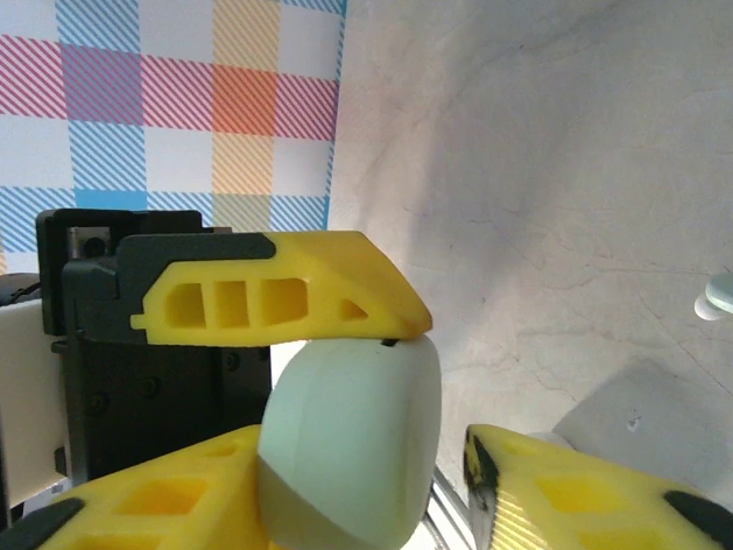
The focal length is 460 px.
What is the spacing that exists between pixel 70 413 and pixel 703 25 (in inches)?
11.25

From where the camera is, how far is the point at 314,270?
9.6 centimetres

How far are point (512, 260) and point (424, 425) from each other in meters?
0.257

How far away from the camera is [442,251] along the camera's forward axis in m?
0.405

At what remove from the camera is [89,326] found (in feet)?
0.366

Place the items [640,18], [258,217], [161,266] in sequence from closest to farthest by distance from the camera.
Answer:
[161,266] → [640,18] → [258,217]

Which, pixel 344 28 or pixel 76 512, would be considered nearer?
pixel 76 512

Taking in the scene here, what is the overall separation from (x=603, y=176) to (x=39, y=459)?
0.277 meters

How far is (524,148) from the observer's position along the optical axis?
308 millimetres

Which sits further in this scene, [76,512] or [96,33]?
[96,33]

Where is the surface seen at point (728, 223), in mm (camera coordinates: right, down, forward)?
(157, -22, 197)

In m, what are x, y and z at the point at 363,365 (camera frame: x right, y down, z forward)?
(-0.001, 0.017, 0.085)

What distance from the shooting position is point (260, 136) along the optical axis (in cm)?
66.3

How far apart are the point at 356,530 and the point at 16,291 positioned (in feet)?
0.523

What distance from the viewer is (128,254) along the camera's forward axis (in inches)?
4.17

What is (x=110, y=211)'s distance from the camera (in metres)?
0.130

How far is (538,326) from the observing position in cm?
30.2

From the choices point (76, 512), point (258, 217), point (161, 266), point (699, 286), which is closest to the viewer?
point (76, 512)

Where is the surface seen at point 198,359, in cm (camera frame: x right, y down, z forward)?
(-5.3, 2.7, 14.5)

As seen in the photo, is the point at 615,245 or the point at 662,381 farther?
the point at 615,245

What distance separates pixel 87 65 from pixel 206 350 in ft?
1.888

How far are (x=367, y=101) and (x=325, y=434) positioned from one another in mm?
519

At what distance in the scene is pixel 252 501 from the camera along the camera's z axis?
71mm
